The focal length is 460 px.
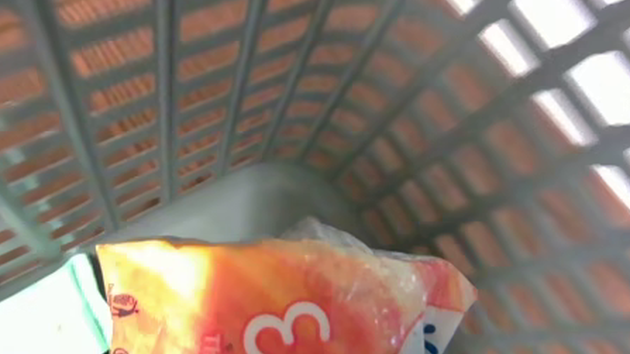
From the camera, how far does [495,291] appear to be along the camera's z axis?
0.248 meters

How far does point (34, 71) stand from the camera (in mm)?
126

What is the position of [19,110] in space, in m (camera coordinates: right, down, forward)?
(-0.092, -0.021, 0.134)

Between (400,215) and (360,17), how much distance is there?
0.123m

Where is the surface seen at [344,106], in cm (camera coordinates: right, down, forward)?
(1.6, -3.9, 26.5)

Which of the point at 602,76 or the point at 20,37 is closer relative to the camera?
the point at 20,37

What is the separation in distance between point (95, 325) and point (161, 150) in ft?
0.335

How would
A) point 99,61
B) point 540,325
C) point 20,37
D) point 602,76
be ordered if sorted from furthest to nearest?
1. point 540,325
2. point 602,76
3. point 99,61
4. point 20,37

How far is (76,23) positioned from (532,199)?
0.191m

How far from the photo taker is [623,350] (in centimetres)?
20.4

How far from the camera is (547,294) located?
22.4 cm

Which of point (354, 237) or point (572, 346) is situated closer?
point (572, 346)

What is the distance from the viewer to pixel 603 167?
183 mm

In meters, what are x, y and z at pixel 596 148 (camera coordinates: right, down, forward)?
(0.104, -0.010, 0.183)

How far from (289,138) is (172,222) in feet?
0.296

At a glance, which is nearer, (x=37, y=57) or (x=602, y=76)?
(x=37, y=57)

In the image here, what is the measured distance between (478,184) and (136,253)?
0.633 ft

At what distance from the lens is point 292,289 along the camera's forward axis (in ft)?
0.228

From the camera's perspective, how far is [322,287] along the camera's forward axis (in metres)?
0.071

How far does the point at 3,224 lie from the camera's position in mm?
181

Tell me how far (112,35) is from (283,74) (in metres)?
0.099

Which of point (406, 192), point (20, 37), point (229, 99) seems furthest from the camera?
point (406, 192)

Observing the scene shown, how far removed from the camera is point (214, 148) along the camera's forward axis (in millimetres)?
248
